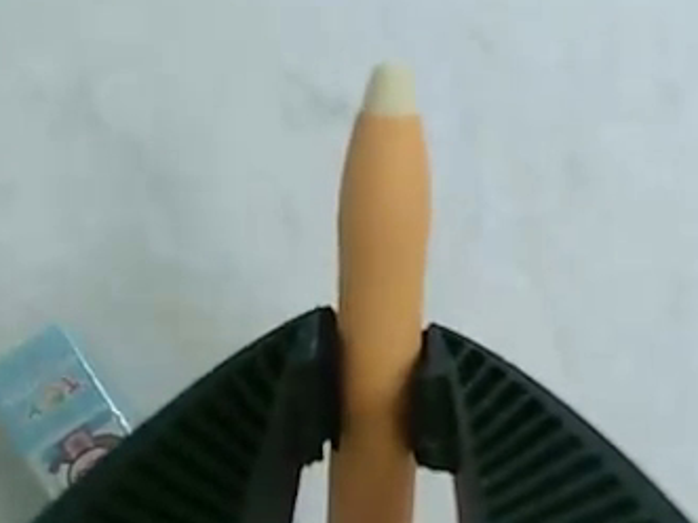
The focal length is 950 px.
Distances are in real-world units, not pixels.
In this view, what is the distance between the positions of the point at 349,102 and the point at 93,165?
5.3cm

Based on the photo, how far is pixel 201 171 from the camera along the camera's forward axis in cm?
19.6

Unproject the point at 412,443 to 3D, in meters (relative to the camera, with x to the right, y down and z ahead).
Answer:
(0.009, 0.024, 0.128)

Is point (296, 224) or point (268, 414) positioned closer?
point (268, 414)

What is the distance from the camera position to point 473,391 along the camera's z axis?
115 millimetres

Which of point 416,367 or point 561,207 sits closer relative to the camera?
point 416,367

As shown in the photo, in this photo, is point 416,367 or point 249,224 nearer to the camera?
point 416,367

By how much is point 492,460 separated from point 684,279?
0.103 m

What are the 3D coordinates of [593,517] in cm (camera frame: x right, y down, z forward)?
(2.4, 2.5, 9.3)

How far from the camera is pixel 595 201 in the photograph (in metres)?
0.194

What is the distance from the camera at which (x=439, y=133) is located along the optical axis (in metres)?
0.199

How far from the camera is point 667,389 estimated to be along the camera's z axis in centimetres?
18.3

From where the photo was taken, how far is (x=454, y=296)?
18.8 centimetres

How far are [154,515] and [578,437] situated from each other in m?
0.045

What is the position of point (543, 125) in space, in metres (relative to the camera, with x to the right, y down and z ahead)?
(0.041, -0.029, 0.200)

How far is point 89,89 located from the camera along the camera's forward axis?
0.201 metres

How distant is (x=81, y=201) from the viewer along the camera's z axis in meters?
0.193

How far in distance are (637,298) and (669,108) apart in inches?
1.75

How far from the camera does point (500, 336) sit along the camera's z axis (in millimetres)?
186

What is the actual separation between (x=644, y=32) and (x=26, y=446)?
15.0 centimetres

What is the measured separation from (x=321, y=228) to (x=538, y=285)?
4.5cm
